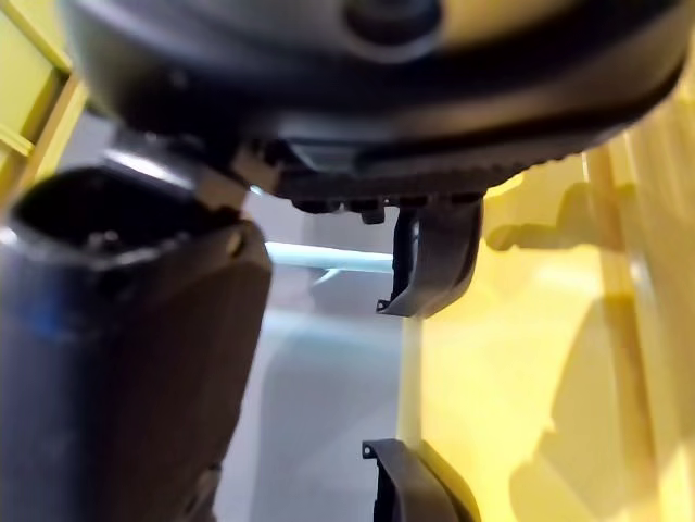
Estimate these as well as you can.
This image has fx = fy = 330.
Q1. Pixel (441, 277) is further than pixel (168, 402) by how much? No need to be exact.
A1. 169 millimetres

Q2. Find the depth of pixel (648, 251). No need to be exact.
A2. 102 millimetres

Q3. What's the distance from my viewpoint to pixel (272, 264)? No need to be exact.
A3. 80 millimetres

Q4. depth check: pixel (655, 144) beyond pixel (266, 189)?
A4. Yes

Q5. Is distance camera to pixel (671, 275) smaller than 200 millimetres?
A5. Yes

